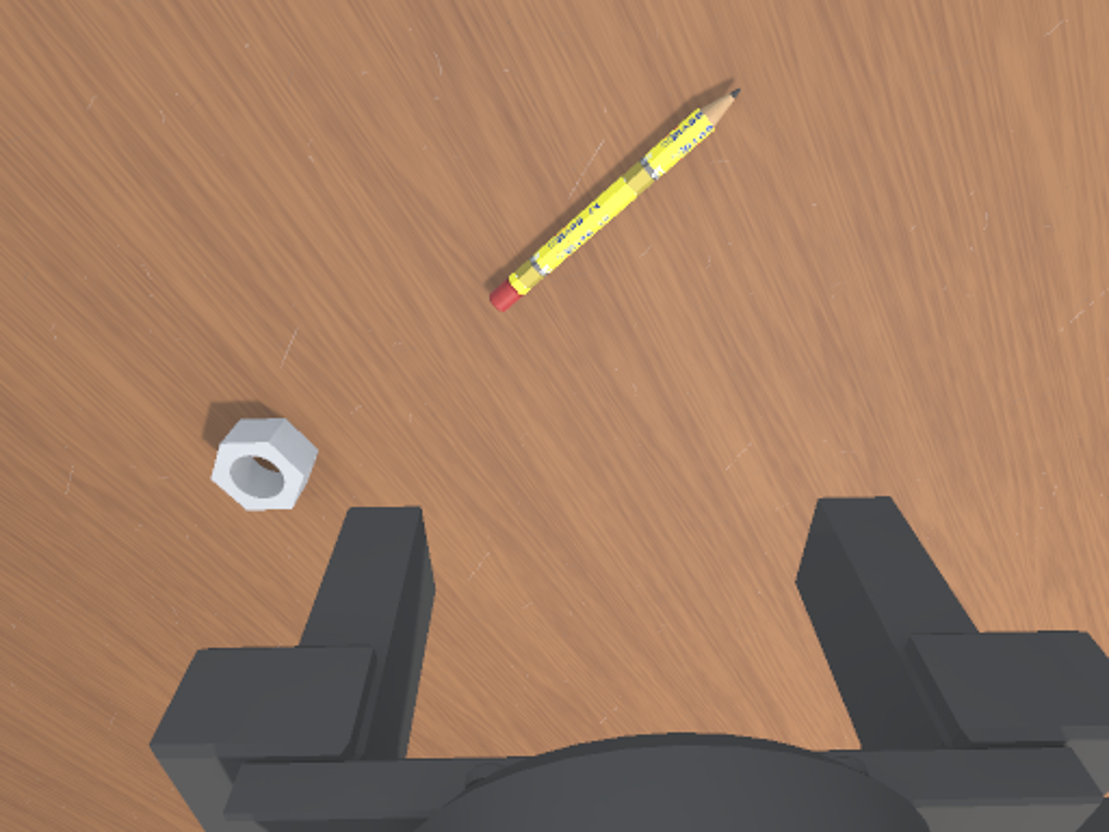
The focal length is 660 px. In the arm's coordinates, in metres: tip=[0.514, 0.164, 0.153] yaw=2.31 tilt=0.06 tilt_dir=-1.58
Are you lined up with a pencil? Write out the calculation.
Pencil: pixel (611, 202)
Where the gripper would land: (595, 235)
Gap right in the image ≈ 0.006 m
Gap up in the image ≈ 0.014 m
Image right, in the arm's axes = (cos(yaw), sin(yaw)) = (cos(2.31), sin(2.31)) = (-0.674, 0.739)
Image up, in the arm's axes = (-sin(yaw), cos(yaw)) = (-0.739, -0.674)
Move = gap right × image right + gap up × image up = 0.006 × (-0.674, 0.739) + 0.014 × (-0.739, -0.674) = (-0.014, -0.005) m
Goal = tip + move = (0.514, 0.164) + (-0.014, -0.005) = (0.500, 0.159) m
Length of the move = √((-0.014)² + (-0.005)²) = 0.015 m
Lined up (within 0.02 m)? 0.015 < 0.02, so yes
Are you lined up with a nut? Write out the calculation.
Nut: pixel (256, 477)
Where the gripper would land: (595, 235)
Gap right in the image ≈ -0.162 m
Gap up in the image ≈ -0.115 m
Image right, in the arm's axes = (cos(yaw), sin(yaw)) = (cos(2.31), sin(2.31)) = (-0.674, 0.739)
Image up, in the arm's axes = (-sin(yaw), cos(yaw)) = (-0.739, -0.674)
Move = gap right × image right + gap up × image up = -0.162 × (-0.674, 0.739) + (-0.115) × (-0.739, -0.674) = (0.194, -0.042) m
Goal = tip + move = (0.514, 0.164) + (0.194, -0.042) = (0.708, 0.122) m
Length of the move = √(0.194² + (-0.042)²) = 0.198 m
Lined up (within 0.02 m)? 0.198 ≥ 0.02, so no
